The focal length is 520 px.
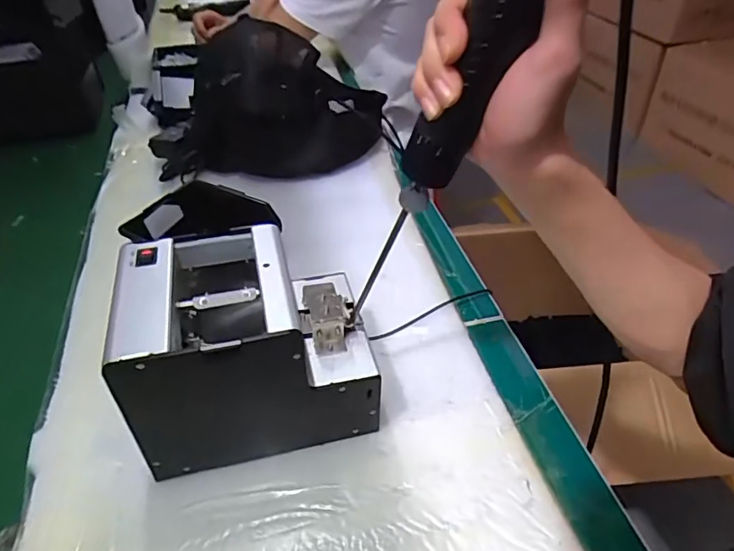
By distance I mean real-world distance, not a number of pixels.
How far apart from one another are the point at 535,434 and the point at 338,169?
46.4cm

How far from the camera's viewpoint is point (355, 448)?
42.8cm

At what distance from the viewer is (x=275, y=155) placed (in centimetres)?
71.9

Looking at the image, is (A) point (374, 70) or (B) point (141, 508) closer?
(B) point (141, 508)

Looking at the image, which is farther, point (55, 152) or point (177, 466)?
point (55, 152)

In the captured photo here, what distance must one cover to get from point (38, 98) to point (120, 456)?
2.567ft

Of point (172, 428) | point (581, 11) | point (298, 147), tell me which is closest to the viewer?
point (581, 11)

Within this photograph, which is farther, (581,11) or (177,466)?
(177,466)

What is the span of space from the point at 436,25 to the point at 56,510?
42.0cm

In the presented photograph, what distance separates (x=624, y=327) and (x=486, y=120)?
0.610 ft

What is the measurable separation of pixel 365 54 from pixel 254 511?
0.94 metres

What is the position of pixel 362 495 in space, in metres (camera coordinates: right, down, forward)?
(-0.004, 0.168, 0.398)

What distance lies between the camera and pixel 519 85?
258mm

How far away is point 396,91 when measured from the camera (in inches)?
45.99

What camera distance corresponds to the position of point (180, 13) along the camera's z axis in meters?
1.36

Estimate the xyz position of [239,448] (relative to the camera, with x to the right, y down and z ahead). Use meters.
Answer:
(-0.100, 0.135, 0.407)

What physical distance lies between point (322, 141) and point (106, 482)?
0.50 meters

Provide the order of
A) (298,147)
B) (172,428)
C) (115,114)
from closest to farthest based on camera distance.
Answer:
(172,428) < (298,147) < (115,114)

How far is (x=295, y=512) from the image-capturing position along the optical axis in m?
0.39

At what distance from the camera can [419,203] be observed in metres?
0.34

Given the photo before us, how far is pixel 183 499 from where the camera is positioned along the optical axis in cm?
39.5

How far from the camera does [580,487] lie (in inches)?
16.10

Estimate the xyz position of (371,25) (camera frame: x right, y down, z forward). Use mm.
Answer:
(9, -487, 1014)
